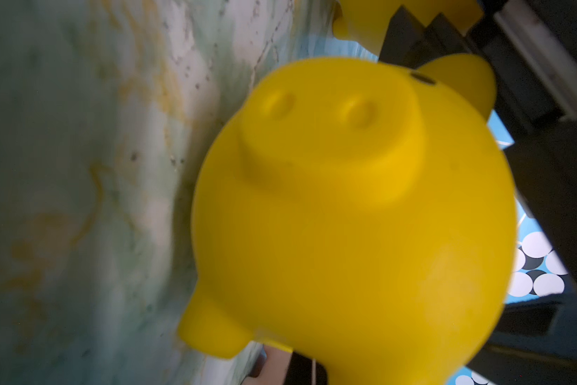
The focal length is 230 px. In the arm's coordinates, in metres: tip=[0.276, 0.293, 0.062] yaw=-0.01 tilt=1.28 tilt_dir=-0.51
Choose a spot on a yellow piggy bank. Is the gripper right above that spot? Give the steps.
Yellow piggy bank: at (390, 194)
Going straight down, the gripper lands at: (202, 295)
Offset right in the picture ≈ 0.020 m
Offset up in the picture ≈ 0.067 m
Picture right, in the arm's axes = (cos(yaw), sin(yaw)) = (cos(-0.01), sin(-0.01)) = (1.000, -0.010)
Picture up, in the arm's axes = (-sin(yaw), cos(yaw)) = (0.010, 1.000)
Move = offset right * picture right + offset up * picture up = 0.020 * (1.000, -0.010) + 0.067 * (0.010, 1.000) = (0.021, 0.067) m
Target = tip + move = (0.276, 0.293) + (0.021, 0.067) = (0.297, 0.360) m
Length of the move = sqrt(0.021^2 + 0.067^2) = 0.070 m
Lined up (within 0.02 m)? 0.070 >= 0.02, so no
